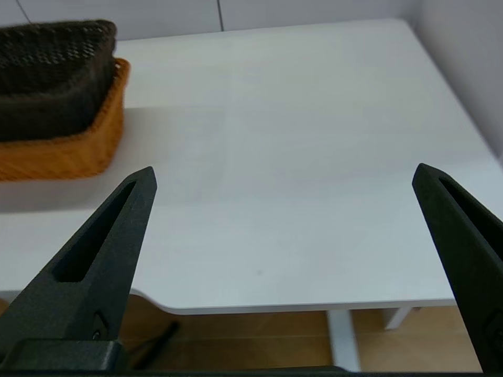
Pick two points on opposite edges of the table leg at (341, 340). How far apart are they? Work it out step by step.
Actual size: about 6.6 cm
Opposite edges: (330, 342), (356, 339)
Size in pixels = sqrt((356 - 330)^2 + (342 - 339)^2) = 26 px
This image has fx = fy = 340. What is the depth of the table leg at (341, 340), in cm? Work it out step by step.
Distance from the camera = focal length * actual size / size in pixels = 340 * 6.6 / 26 = 86.3 cm
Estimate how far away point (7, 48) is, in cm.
50.9
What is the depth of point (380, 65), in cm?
56.3
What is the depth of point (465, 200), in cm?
10.2
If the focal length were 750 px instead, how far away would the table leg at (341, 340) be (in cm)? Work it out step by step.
Distance from the camera = focal length * actual size / size in pixels = 750 * 6.6 / 26 = 190.4 cm
